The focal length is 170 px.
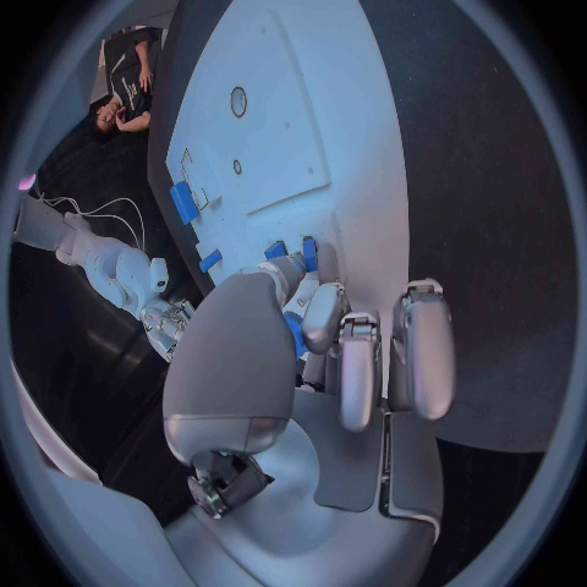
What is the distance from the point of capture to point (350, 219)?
0.12 metres

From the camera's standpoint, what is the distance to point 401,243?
10.3 centimetres

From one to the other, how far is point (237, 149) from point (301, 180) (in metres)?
0.08

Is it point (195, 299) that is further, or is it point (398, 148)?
point (195, 299)

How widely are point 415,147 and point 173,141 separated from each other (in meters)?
0.34

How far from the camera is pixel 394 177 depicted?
0.08 m

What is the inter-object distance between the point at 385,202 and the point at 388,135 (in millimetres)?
36

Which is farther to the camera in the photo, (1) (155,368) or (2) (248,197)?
(1) (155,368)

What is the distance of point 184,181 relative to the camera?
0.712 ft

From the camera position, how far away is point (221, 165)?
0.16 metres

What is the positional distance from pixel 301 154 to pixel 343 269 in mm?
84

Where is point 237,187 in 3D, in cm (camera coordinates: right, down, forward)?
(-6.3, -9.3, 15.9)

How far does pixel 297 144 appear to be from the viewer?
0.331 ft

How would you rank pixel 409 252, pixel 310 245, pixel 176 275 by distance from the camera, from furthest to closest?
pixel 176 275 > pixel 310 245 > pixel 409 252

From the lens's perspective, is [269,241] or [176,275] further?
[176,275]

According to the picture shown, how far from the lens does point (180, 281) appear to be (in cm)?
93.0

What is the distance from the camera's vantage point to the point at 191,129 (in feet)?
0.50

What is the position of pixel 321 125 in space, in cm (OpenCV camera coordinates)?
(1.7, -9.3, 9.0)

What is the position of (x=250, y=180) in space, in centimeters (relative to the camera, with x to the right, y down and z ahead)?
(-4.4, -8.9, 14.3)

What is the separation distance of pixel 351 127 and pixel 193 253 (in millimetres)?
481

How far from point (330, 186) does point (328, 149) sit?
0.02 meters

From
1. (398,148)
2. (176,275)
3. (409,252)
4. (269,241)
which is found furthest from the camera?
(176,275)

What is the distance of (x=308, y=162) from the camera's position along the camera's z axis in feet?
0.34
